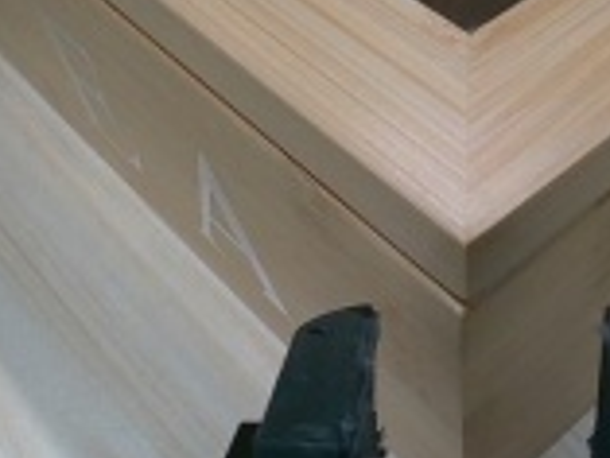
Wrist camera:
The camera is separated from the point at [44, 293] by 20.6 cm.
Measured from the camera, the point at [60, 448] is 17.8 cm away.
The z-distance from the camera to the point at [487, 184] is 9.2 cm.
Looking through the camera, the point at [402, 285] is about 10.8 cm away.
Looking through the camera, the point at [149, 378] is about 18.6 cm away.
